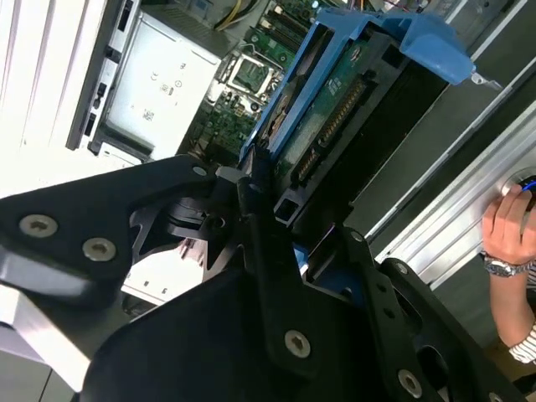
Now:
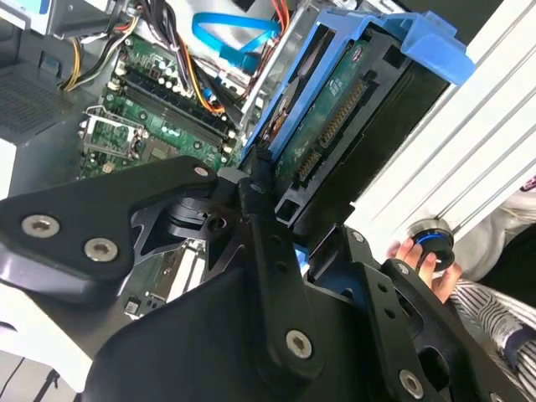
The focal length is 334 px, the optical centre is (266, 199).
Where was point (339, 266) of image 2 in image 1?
on the gripper
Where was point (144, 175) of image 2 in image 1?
on the gripper
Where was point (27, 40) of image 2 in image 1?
out of view
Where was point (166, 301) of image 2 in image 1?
hidden
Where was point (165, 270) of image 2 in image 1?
hidden
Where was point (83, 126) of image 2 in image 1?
[231, 65]
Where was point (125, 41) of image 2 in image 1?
out of view
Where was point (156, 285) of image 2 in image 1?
hidden
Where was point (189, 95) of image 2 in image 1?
hidden
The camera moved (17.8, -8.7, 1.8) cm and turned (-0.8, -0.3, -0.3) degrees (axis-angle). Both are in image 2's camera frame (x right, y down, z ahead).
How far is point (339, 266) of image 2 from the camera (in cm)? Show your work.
Same point in image 1: it moves with the camera, so can't triangulate
Estimated depth ≈ 11.2 cm
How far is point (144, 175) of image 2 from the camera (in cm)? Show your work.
Same point in image 1: it moves with the camera, so can't triangulate
Estimated depth ≈ 9.4 cm
